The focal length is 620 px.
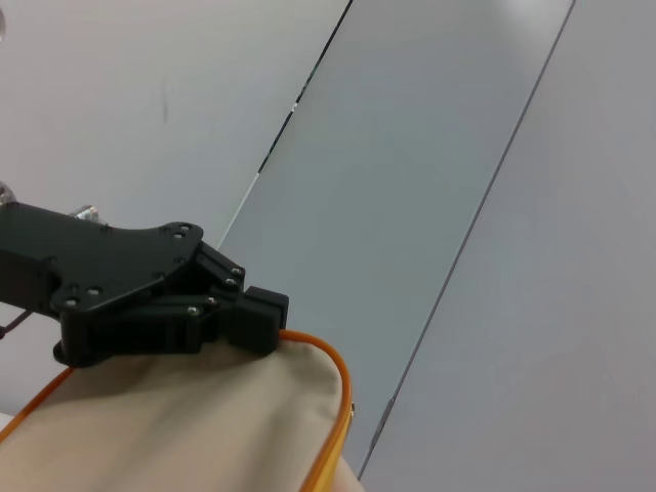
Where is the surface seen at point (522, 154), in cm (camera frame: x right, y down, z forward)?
(20.1, -10.1, 67.2)

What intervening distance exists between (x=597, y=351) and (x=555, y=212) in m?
0.150

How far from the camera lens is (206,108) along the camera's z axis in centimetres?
89.6

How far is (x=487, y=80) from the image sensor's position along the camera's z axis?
740 mm

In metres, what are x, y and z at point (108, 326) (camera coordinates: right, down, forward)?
(-0.082, 0.029, 0.226)

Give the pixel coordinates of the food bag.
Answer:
(196, 432)

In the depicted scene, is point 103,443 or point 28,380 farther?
point 28,380

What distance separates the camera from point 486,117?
0.716 meters

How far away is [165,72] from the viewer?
0.846 metres

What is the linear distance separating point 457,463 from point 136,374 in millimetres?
396

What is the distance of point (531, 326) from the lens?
0.574m

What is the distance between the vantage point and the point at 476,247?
0.654 metres

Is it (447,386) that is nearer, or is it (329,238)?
(447,386)

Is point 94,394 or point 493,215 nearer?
point 94,394

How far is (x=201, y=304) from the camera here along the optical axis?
0.772ft

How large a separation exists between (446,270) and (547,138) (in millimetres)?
175

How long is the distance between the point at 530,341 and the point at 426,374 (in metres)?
0.109

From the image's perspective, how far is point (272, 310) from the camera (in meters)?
0.240
